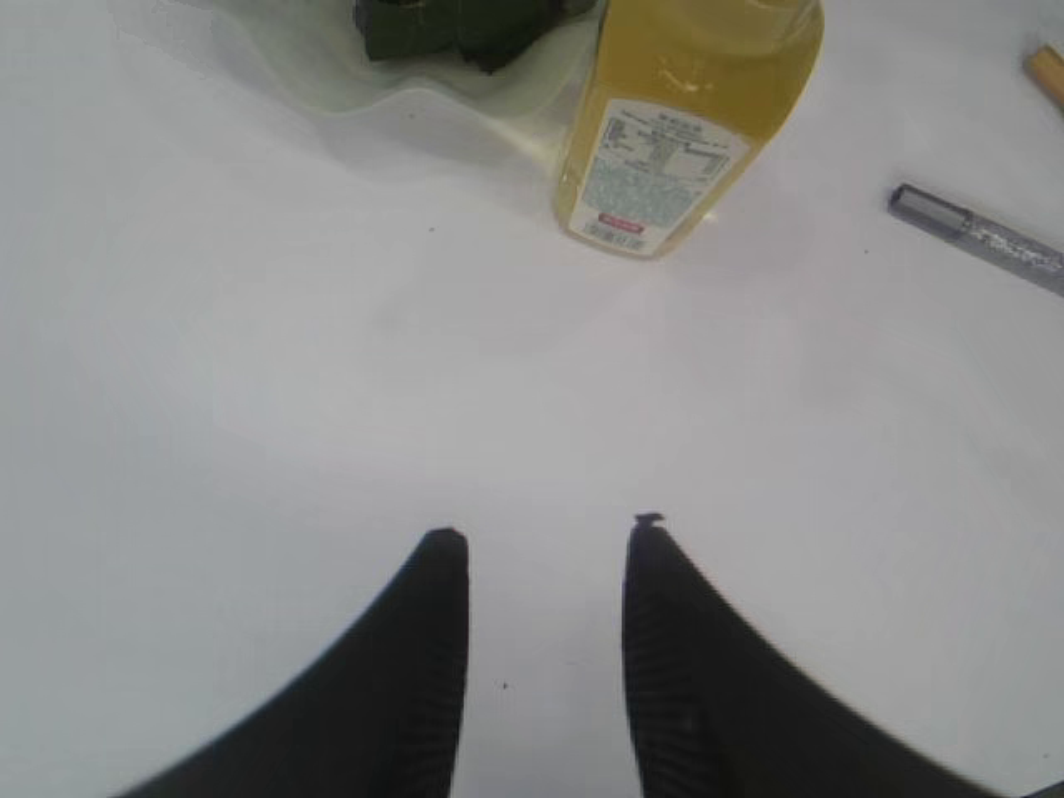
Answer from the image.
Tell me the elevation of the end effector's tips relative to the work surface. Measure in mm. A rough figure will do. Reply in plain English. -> The tips are 210 millimetres up.
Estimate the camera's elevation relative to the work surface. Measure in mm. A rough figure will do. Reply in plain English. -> The camera is at 333 millimetres.
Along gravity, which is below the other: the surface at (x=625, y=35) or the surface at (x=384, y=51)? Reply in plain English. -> It's the surface at (x=384, y=51).
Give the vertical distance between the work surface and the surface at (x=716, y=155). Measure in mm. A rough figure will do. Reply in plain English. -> Its height is 109 millimetres.
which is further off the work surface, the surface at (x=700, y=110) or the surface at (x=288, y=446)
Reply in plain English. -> The surface at (x=700, y=110) is higher.
